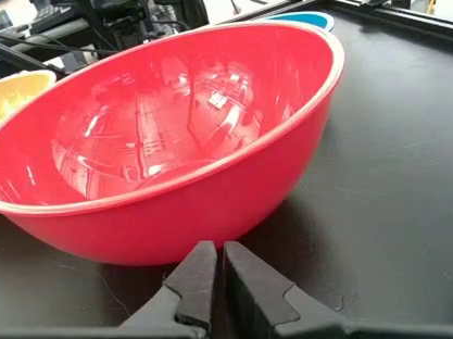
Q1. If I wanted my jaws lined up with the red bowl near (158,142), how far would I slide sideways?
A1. Left 32 millimeters.

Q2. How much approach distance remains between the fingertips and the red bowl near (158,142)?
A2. 251 millimeters.

